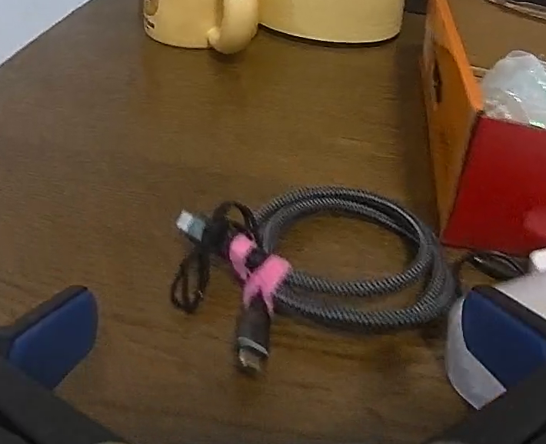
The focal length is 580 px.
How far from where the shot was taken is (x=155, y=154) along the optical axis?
0.309m

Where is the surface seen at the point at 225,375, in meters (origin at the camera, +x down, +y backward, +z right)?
(0.056, -0.202, -0.017)

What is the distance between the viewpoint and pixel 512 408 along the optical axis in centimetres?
7.3

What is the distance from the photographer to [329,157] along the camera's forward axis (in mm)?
321

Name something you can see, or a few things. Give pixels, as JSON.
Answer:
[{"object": "coiled grey cable", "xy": [331, 258]}]

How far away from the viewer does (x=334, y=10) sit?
0.436m

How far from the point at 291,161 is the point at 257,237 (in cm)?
9.0

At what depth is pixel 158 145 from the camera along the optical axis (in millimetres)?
317

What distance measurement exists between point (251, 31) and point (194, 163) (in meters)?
0.129

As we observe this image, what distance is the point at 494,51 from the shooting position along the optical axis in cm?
41.6

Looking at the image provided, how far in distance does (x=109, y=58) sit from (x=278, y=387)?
30.0cm

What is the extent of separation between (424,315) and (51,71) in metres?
0.309

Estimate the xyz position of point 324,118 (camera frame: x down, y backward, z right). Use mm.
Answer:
(-65, -356, 33)

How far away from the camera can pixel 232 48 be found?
0.394 metres

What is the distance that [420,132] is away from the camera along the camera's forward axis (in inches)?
13.84

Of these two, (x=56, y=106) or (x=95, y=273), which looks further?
(x=56, y=106)

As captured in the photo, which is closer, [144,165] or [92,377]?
[92,377]

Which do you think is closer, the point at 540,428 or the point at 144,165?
the point at 540,428
